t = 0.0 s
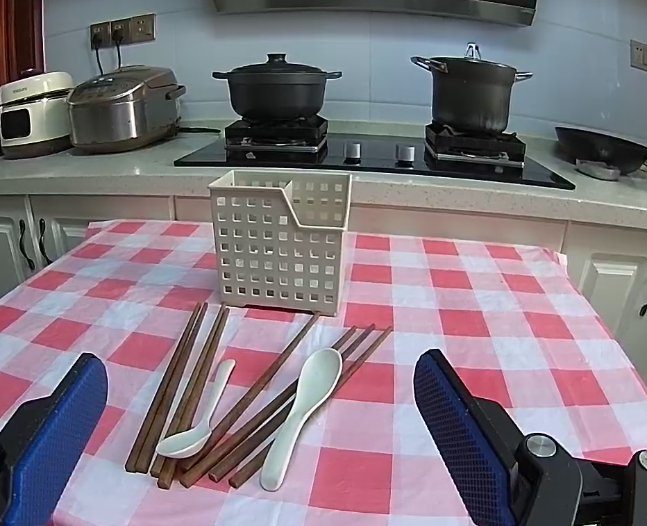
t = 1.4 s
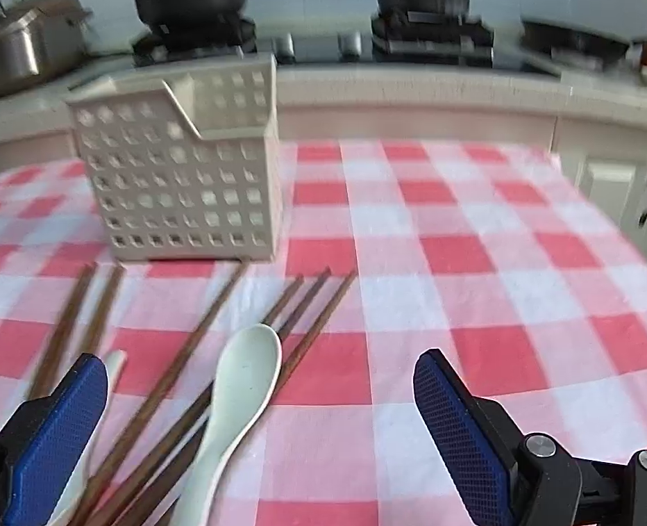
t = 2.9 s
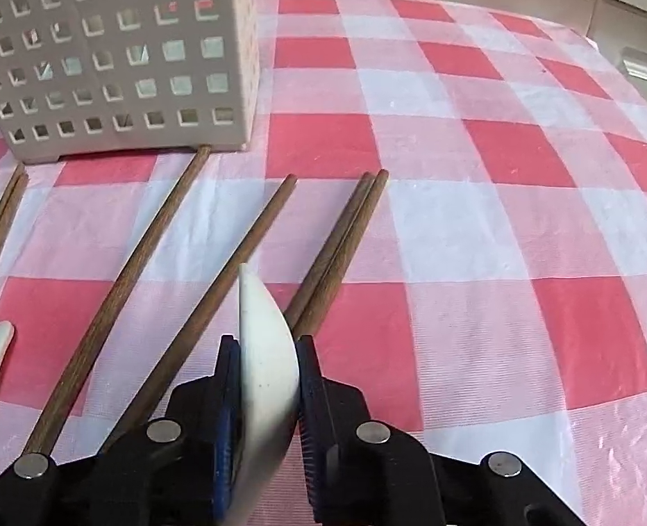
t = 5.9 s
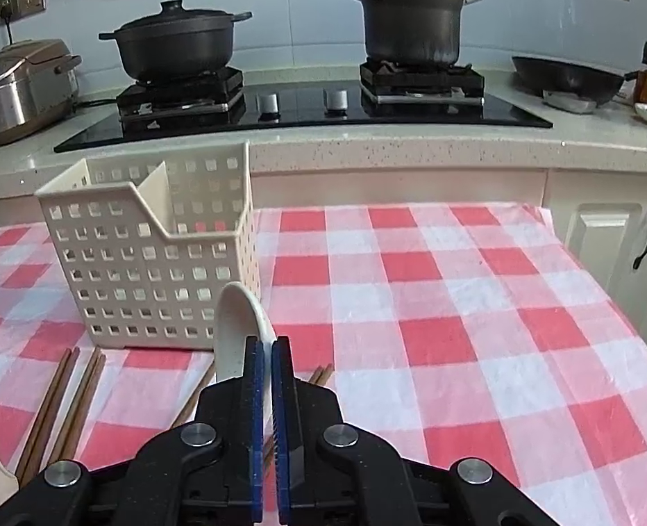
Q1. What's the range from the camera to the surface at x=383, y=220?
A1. ~20.8 in

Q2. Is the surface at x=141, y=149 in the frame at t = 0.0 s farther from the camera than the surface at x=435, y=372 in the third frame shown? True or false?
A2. true

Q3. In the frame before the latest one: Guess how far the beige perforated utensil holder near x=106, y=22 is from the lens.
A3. ~5.6 in

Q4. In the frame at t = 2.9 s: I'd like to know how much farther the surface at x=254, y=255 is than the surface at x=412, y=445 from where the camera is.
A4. ~3.6 in

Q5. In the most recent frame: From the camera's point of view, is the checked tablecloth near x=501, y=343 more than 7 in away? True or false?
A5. true

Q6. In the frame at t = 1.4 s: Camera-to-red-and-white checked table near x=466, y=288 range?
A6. ~12.2 in

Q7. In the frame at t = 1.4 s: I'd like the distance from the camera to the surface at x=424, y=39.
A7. ~26.8 in

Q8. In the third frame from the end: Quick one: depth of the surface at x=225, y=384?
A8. ~8.6 in

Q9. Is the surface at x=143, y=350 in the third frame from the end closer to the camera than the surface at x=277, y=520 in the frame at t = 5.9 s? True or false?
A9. false

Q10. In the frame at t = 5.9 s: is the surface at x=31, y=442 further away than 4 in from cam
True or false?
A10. true

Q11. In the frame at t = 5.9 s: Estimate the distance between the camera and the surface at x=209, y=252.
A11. ~10.9 in

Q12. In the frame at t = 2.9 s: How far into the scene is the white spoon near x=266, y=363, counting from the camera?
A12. ~4.1 in

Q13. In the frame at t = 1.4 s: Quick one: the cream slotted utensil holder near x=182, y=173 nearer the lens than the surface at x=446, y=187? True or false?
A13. true

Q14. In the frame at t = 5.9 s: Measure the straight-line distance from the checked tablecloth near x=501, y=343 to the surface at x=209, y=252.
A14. ~9.4 in

